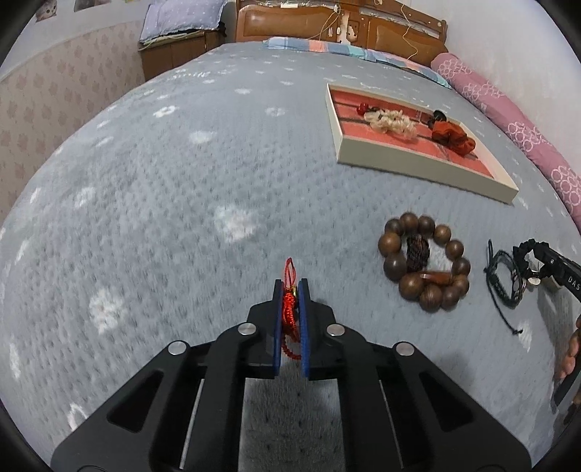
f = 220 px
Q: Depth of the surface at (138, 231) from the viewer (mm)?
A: Roughly 160 mm
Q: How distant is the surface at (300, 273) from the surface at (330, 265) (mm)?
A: Roughly 23 mm
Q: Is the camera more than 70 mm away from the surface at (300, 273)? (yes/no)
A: Yes
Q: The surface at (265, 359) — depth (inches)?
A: Roughly 2.5 in
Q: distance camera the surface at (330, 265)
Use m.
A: Roughly 0.162 m
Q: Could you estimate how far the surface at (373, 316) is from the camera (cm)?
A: Roughly 13.9 cm
